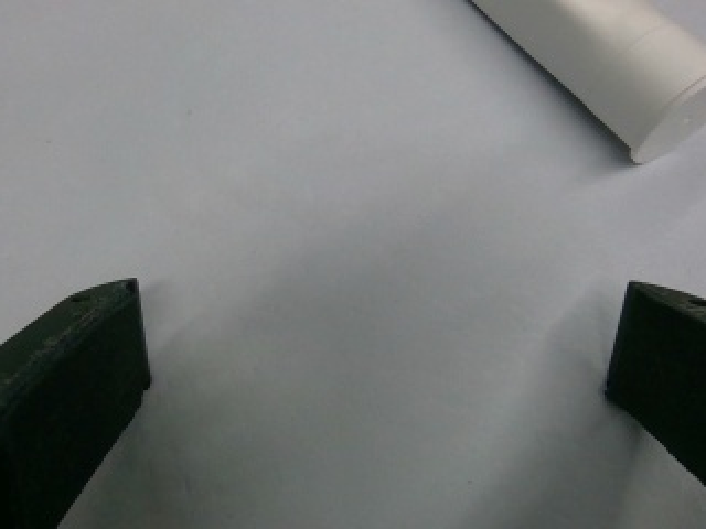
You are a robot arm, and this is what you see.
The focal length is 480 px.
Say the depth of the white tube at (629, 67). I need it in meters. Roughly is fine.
about 0.11 meters
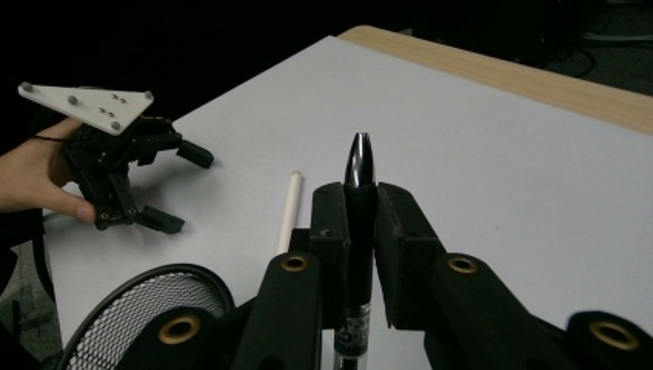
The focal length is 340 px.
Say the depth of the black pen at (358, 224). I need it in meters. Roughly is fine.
about 0.10 meters
